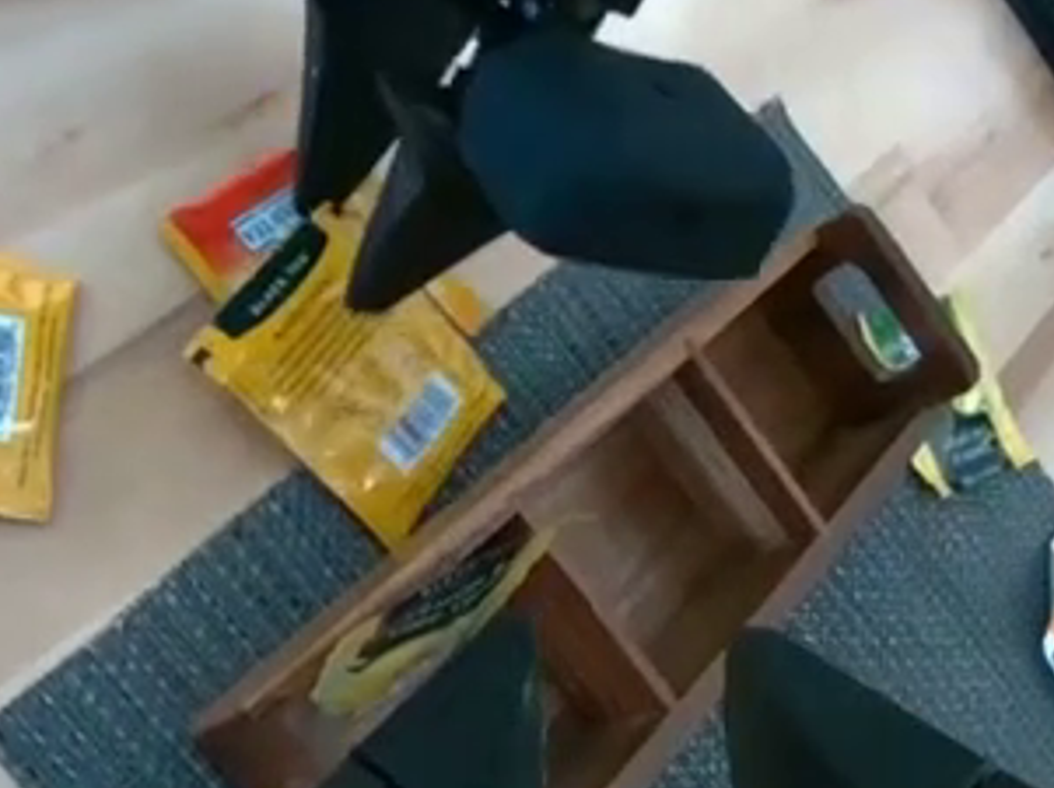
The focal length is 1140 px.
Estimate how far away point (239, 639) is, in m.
0.279
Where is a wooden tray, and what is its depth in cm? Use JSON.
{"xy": [712, 467], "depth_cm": 35.6}
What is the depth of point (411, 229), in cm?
26.6
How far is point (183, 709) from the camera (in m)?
0.268
